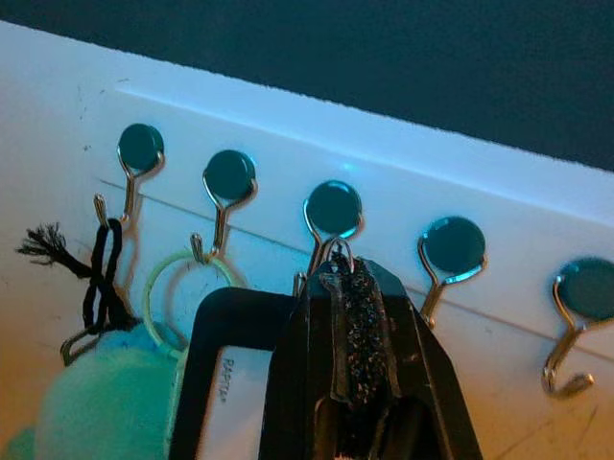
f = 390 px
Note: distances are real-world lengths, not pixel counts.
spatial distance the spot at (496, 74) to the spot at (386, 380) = 10.8 cm
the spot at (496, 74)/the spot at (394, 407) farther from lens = The spot at (496, 74)
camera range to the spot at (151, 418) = 12.6 cm
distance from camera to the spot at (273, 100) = 14.7 cm
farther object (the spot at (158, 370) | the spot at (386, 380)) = The spot at (158, 370)
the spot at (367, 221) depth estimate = 13.5 cm
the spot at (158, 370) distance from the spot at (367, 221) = 9.0 cm
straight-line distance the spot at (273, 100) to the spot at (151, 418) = 12.0 cm
